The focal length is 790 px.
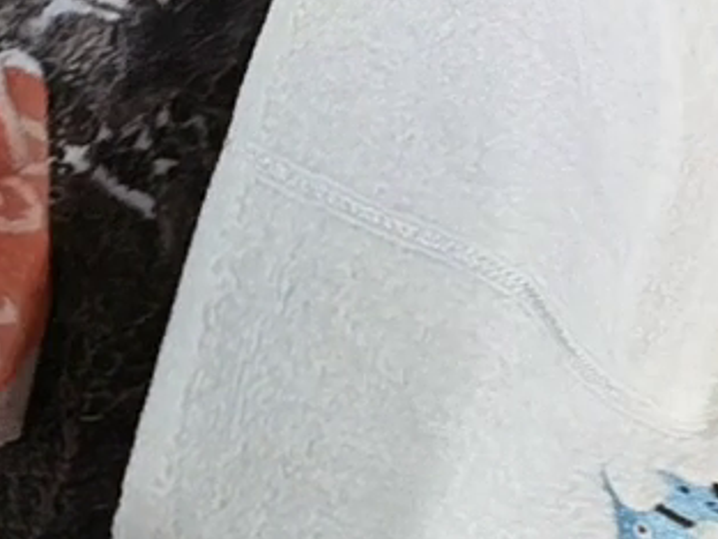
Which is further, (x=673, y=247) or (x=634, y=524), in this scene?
(x=673, y=247)

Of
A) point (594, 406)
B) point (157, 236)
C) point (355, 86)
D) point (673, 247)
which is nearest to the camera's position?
point (355, 86)

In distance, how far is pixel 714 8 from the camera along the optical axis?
23.8cm

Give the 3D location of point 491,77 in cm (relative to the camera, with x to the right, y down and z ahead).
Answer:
(3.3, -4.6, 18.7)

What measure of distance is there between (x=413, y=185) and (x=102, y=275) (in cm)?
11.5

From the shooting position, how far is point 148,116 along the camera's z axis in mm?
244

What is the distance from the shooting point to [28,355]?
0.718 ft

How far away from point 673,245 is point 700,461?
0.061 m

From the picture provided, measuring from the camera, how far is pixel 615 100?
0.213 metres

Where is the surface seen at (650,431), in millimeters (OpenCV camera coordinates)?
(76, 41, 192)

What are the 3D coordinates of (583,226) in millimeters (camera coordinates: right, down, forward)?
(57, -10, 196)

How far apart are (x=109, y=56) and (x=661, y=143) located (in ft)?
0.583

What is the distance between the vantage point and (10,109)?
0.674 feet

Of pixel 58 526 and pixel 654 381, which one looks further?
pixel 58 526

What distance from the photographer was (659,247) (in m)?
0.214

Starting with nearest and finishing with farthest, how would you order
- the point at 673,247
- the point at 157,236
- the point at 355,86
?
1. the point at 355,86
2. the point at 673,247
3. the point at 157,236

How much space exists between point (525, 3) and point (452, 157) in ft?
0.178

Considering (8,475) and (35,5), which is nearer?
(8,475)

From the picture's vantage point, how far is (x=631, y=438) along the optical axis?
188mm

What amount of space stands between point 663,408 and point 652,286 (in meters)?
0.033

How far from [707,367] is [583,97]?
0.271ft

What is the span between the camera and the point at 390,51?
0.172 meters

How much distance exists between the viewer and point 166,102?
9.61 inches
